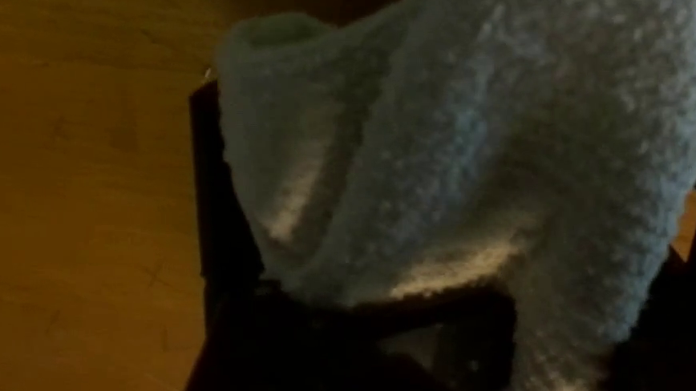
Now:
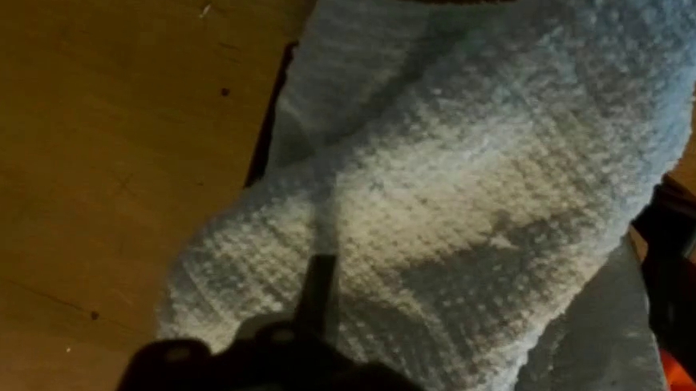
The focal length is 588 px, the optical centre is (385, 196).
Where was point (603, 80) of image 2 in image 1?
moved
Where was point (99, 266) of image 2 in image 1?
[145, 365]
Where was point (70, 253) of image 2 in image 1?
[110, 357]
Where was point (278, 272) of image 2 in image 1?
out of view
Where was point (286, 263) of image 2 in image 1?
out of view
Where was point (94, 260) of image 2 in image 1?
[138, 360]
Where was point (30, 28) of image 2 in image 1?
[18, 130]
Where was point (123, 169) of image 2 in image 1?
[149, 259]
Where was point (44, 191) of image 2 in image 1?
[70, 298]
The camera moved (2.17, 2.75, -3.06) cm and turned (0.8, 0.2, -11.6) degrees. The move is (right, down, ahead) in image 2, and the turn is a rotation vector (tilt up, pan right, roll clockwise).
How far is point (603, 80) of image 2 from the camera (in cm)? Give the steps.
In image 1: it moved, so can't triangulate
Estimated depth ≈ 13.9 cm
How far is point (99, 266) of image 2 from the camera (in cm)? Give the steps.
In image 1: (145, 365)
Lens distortion: small
Corrected for the turn = (145, 365) rotated by (-0.8, -0.2, 11.6) degrees = (112, 322)
Parallax in y = 322 - 266 = 56 px
Pixels from centre = 322 - 196 = 126 px
Depth = (focal length × move down - pixels from centre × move ahead) / parallax = (588 × 2.75 - 126 × (-3.06)) / 56 = (1617 - (-385.56)) / 56 = 2002.56 / 56 = 35.8 cm
